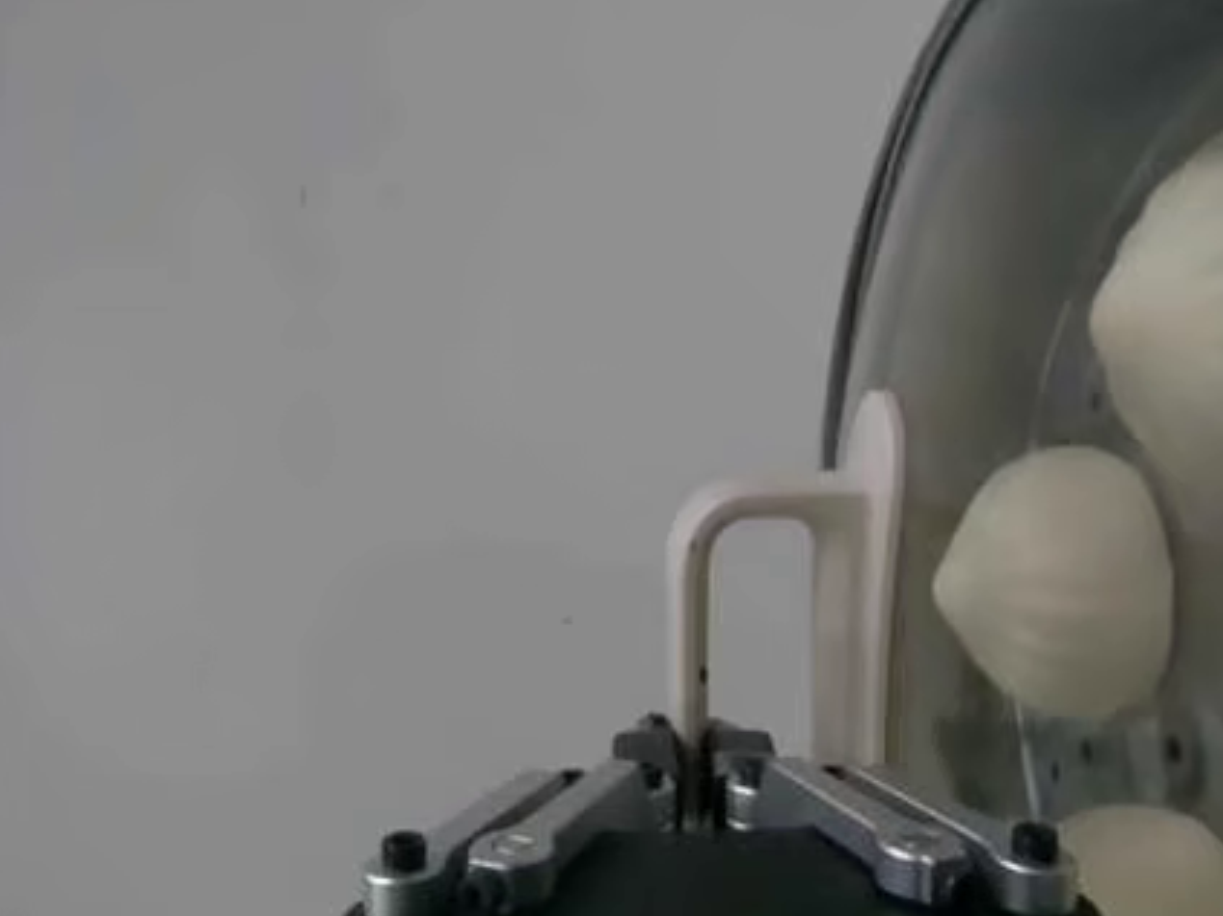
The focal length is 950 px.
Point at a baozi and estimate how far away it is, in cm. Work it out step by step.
Pixel: (1050, 585)
Edge pixels: (1053, 449), (1053, 715)
Span in the image = 715 - 449 = 266 px
True span ≈ 7.4 cm
Distance from the camera = focal length · true span / span in the image = 950 · 7.4 / 266 = 26.4 cm
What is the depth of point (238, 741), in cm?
54.7
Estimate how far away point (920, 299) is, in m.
0.294
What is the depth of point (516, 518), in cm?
52.0
